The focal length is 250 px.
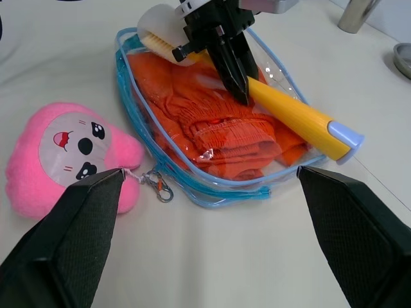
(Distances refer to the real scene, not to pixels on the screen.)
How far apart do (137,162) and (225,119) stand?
0.10 meters

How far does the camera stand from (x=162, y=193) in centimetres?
24.4

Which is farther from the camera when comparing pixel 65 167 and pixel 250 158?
pixel 250 158

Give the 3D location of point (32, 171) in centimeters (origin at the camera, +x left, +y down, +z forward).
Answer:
(11.2, 1.2, 16.7)

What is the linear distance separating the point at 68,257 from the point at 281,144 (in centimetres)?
25.3

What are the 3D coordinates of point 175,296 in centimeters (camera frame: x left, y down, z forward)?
(2.1, 11.0, 19.5)

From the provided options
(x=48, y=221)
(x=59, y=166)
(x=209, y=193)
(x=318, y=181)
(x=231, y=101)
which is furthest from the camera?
(x=231, y=101)

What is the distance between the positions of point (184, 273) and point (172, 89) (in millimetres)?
186

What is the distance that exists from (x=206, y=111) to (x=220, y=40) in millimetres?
71

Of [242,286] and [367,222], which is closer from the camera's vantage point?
[367,222]

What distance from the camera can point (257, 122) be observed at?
27.9 cm

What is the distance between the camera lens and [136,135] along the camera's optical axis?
281mm

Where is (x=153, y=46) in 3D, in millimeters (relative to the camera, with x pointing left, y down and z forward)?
(53, -118, 280)

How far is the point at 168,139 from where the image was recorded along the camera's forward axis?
23.0 centimetres

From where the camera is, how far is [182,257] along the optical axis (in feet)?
0.70

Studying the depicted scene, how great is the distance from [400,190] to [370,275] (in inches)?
12.09

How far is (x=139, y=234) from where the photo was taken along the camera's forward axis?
22.0cm

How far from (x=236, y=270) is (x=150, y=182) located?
0.11 m

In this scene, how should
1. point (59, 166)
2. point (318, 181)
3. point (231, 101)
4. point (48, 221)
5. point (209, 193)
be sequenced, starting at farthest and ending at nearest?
point (231, 101), point (209, 193), point (59, 166), point (318, 181), point (48, 221)

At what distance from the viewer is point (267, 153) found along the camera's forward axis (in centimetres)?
26.8

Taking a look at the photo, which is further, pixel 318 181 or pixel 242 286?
pixel 242 286

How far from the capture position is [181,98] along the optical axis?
27.9cm

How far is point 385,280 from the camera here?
0.192ft
